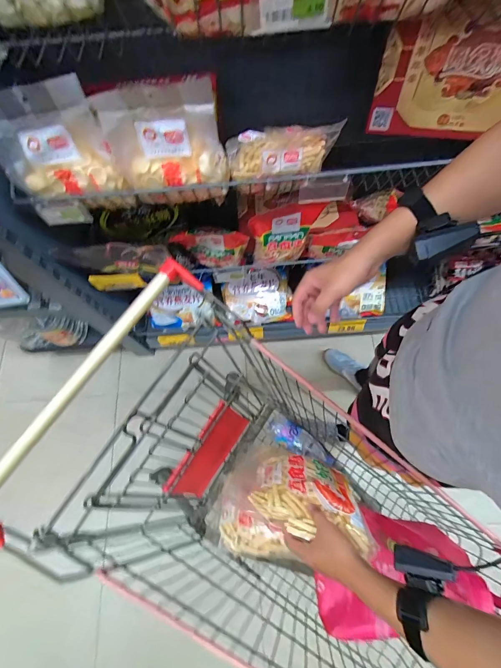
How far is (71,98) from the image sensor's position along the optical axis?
0.510 meters

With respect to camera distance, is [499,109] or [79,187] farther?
[499,109]

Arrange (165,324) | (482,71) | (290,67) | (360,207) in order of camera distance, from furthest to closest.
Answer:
(165,324) > (360,207) > (290,67) > (482,71)

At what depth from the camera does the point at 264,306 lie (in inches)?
50.68

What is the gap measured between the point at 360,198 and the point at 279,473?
33.90 inches

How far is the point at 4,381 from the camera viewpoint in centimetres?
140.3

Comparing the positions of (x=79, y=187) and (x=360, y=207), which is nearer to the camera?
(x=79, y=187)

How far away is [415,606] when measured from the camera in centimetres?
37.0

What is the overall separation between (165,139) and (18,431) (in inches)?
60.18

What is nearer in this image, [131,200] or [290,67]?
[131,200]

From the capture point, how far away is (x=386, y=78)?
746mm

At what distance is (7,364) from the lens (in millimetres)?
1403

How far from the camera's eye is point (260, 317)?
128.4 centimetres

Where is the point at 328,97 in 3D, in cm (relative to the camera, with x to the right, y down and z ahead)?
(23.5, -70.9, 92.6)

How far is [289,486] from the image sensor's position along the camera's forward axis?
581 millimetres

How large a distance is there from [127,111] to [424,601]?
2.643ft

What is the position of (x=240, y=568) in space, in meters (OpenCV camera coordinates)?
(-0.025, 0.577, 0.760)

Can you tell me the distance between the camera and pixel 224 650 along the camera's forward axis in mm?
480

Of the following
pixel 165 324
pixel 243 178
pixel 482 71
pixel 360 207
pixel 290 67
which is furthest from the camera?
pixel 165 324

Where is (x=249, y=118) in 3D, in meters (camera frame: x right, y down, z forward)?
(-0.003, -0.689, 0.986)

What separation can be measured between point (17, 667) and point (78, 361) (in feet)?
3.914

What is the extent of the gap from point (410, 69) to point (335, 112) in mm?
319

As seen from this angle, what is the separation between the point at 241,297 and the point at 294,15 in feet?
3.046
